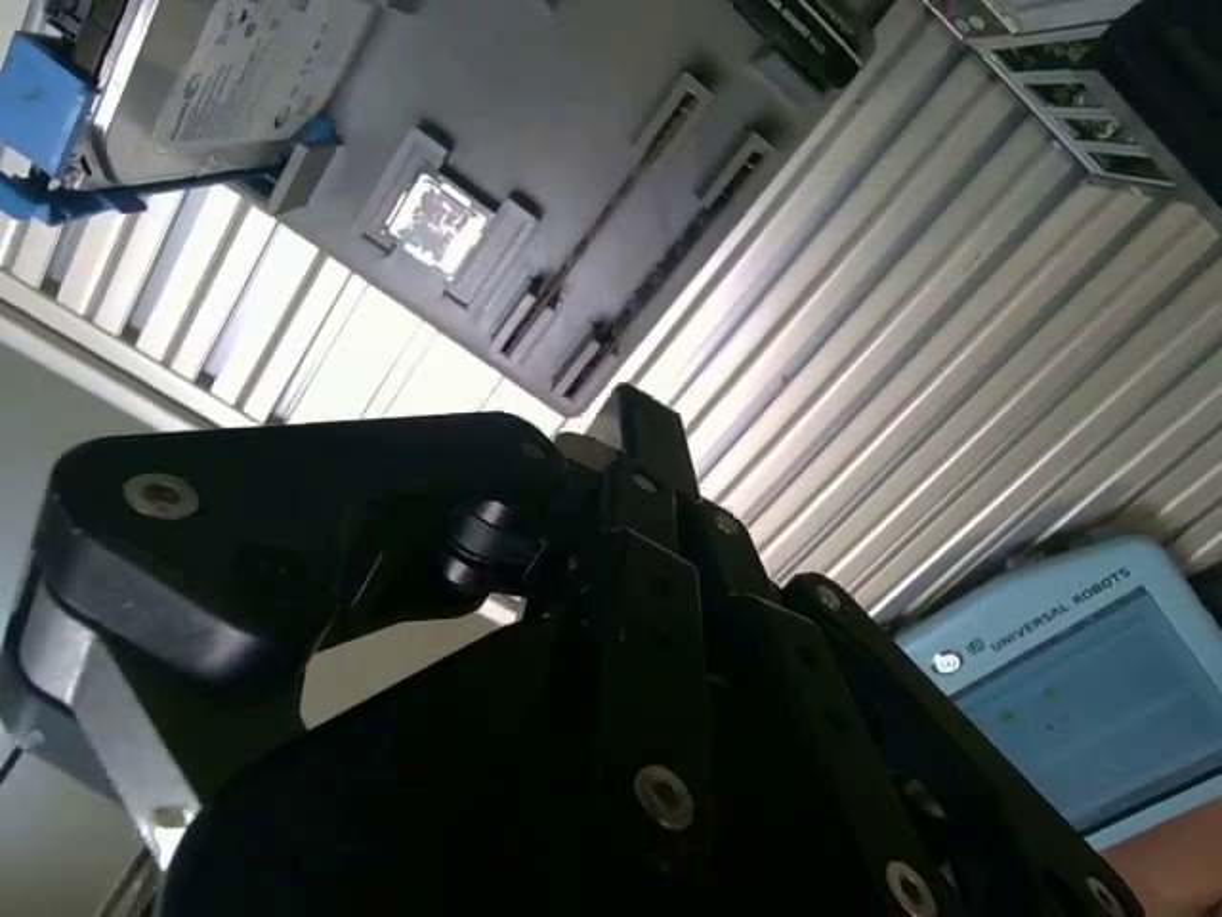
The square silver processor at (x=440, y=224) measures 3.6 cm across.
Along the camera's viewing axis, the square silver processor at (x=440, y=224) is 33.0 cm out.
